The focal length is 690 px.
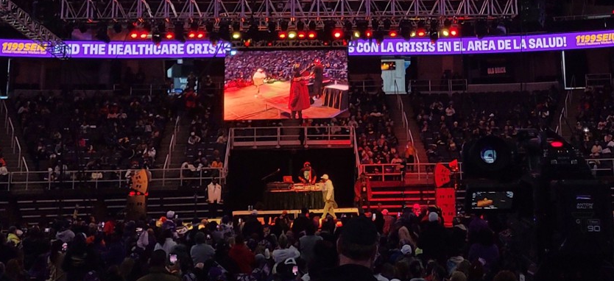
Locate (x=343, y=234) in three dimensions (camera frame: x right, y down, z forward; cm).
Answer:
(17, 44, 323)

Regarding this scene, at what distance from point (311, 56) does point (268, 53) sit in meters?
1.64

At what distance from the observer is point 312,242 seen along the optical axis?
9186 mm

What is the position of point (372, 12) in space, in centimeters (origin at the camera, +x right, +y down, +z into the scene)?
(203, -399, 2167)

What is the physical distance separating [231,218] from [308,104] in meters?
6.68

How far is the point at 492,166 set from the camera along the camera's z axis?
5.27m

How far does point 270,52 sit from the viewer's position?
84.3ft

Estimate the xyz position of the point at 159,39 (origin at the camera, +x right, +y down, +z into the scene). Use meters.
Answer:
(-4.51, -3.09, 21.22)

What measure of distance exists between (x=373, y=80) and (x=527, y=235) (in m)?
26.1

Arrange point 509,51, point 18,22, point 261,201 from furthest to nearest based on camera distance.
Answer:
point 509,51 > point 261,201 > point 18,22

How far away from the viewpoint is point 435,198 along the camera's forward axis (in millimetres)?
20268

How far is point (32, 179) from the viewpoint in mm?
23622

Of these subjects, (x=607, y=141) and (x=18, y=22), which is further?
(x=607, y=141)

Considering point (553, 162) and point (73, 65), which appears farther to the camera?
point (73, 65)

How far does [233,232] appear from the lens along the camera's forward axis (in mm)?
11963

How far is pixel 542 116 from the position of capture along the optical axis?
2683cm

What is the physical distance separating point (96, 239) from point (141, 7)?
12.0 metres

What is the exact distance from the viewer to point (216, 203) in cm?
2091

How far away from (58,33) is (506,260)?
20.7 meters

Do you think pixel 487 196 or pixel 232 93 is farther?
pixel 232 93

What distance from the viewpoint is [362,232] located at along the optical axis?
10.5ft

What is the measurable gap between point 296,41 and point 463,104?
26.4ft

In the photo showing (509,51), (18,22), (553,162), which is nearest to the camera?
(553,162)
